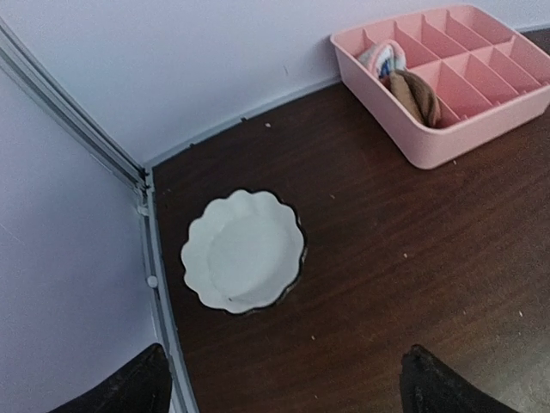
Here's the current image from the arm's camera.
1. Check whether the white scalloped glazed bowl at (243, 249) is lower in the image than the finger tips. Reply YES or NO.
NO
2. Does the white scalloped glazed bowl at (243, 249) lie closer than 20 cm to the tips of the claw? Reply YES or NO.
NO
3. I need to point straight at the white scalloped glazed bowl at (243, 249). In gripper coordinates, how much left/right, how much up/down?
left 4.8 cm, then down 8.4 cm
